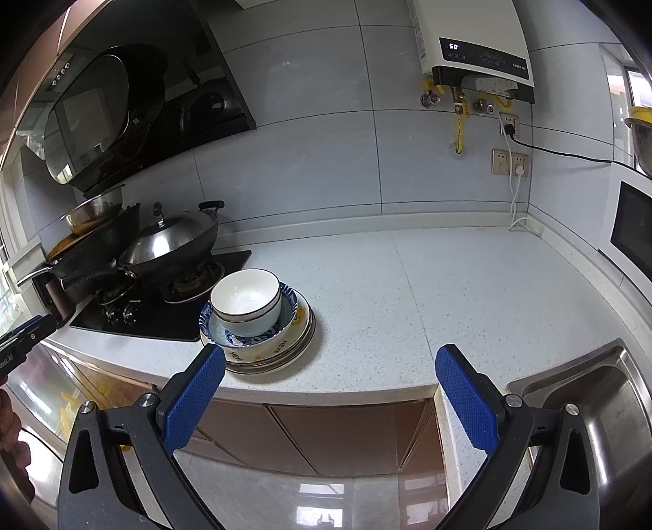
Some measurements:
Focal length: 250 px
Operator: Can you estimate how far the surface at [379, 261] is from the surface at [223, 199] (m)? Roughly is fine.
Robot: About 0.52m.
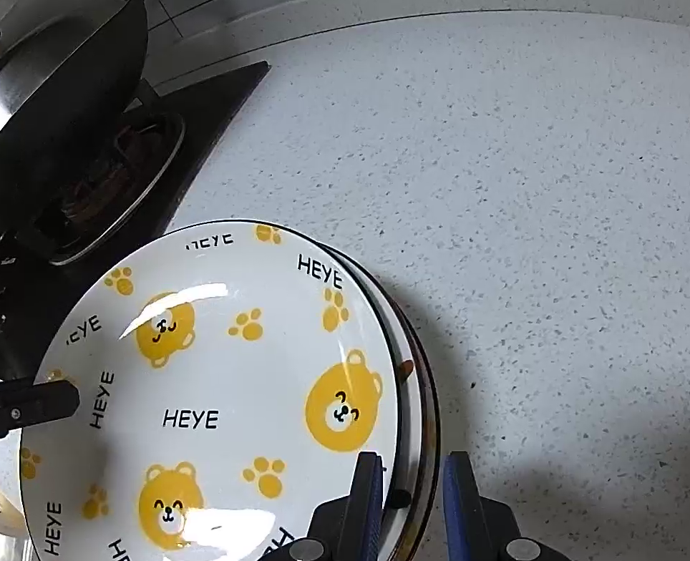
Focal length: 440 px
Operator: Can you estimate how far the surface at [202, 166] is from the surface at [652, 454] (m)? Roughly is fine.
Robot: About 0.35m.
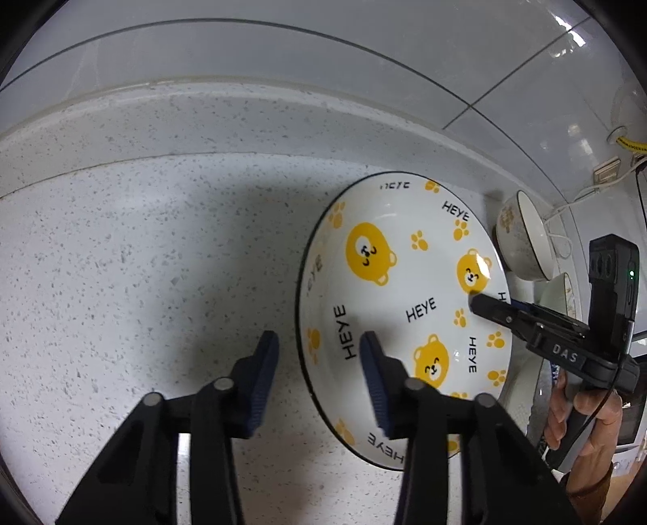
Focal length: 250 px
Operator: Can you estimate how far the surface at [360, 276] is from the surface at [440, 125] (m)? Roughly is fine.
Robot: About 0.11m.
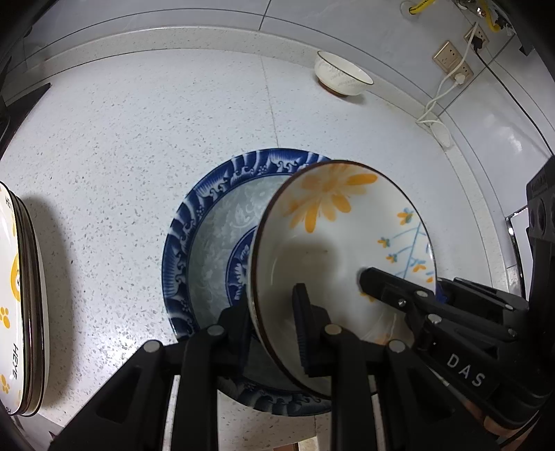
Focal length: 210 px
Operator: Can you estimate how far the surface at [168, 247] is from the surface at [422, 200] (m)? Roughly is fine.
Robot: About 0.32m.
